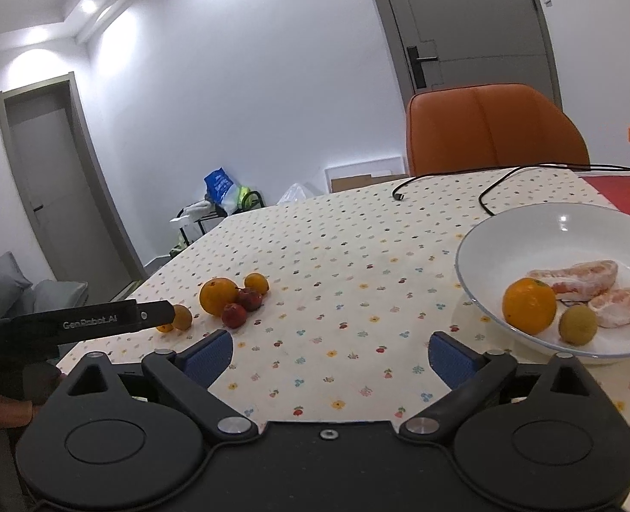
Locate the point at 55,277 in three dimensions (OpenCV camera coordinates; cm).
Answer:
(-204.3, 16.7, 190.3)

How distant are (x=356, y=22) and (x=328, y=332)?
1683 mm

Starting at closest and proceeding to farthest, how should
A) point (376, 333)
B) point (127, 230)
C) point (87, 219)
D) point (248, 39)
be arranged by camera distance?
point (376, 333), point (248, 39), point (87, 219), point (127, 230)

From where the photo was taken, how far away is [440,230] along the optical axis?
1.155 ft

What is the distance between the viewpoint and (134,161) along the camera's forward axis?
2.235m

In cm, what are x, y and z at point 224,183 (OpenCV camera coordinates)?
(-57.5, -45.9, 194.0)

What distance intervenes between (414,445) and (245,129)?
200.5 cm

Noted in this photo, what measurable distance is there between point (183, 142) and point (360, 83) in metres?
1.264

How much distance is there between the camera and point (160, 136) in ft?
6.715

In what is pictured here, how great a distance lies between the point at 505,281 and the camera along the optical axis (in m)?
0.227

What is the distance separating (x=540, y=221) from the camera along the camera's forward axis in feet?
0.824

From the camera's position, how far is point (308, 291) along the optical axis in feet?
1.042

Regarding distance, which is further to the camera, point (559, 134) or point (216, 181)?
point (216, 181)

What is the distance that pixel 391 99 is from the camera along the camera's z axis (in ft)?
4.926

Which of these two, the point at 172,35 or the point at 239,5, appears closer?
the point at 239,5

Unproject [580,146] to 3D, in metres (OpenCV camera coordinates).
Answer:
(0.601, -0.251, 0.512)

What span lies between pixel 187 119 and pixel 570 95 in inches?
89.19

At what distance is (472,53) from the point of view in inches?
48.24

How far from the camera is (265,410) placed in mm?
196

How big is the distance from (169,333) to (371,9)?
1.714 metres

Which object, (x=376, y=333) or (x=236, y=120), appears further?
(x=236, y=120)

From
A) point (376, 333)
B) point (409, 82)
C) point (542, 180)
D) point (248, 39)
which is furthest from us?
point (248, 39)

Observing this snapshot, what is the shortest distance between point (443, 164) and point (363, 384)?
50.5 centimetres
